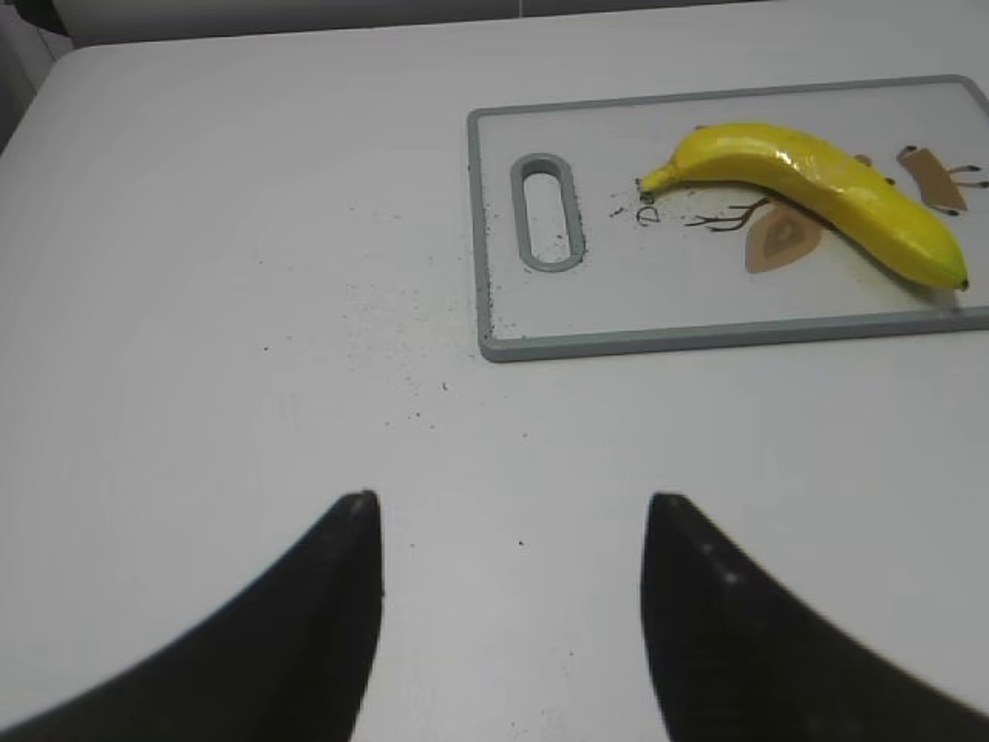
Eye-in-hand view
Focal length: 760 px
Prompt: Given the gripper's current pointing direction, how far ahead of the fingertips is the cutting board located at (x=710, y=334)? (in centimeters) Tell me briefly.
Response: The cutting board located at (x=710, y=334) is 29.1 cm ahead.

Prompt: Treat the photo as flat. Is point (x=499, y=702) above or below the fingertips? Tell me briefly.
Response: In the photo, point (x=499, y=702) is below the fingertips.

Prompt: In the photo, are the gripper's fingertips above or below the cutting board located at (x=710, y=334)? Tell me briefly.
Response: In the photo, the gripper's fingertips are below the cutting board located at (x=710, y=334).

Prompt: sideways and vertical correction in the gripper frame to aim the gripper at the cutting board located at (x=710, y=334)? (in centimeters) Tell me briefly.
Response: Move 11.2 cm to the right and 6.5 cm down.

